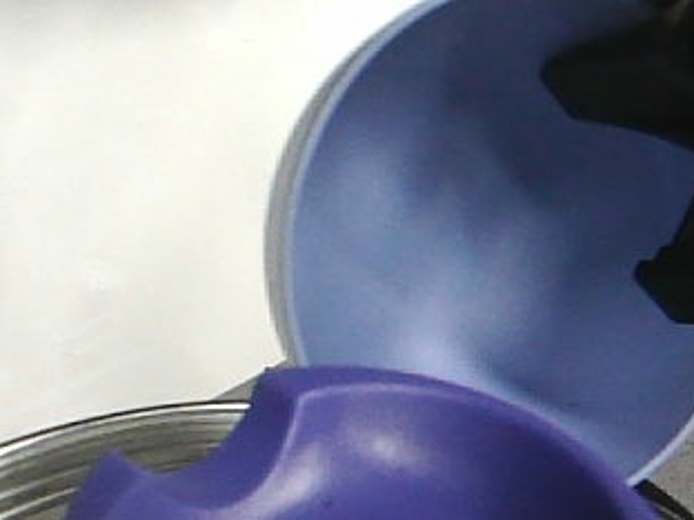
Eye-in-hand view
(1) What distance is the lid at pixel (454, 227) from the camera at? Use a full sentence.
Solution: Relative to the camera, the lid at pixel (454, 227) sits at a depth of 13.5 in.
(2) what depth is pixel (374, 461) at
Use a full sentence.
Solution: Seen from the camera, pixel (374, 461) lies at a depth of 4.7 in.
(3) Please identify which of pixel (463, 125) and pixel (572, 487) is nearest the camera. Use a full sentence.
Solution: Comparing how far pixel (463, 125) and pixel (572, 487) are from the camera, the nearer is pixel (572, 487).
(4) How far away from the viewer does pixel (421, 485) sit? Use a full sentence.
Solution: Pixel (421, 485) is at a depth of 4.6 in.
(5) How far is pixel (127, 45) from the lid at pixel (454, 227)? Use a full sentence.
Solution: Measured point to point, pixel (127, 45) and the lid at pixel (454, 227) are 8.1 in apart.
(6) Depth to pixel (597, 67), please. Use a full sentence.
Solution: Pixel (597, 67) lies at roughly 12.3 in from the camera.
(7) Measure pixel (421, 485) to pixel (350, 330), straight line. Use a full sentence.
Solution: Between pixel (421, 485) and pixel (350, 330), the distance is 8.2 in.
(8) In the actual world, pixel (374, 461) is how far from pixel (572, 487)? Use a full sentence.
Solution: The distance from pixel (374, 461) to pixel (572, 487) is 0.8 in.
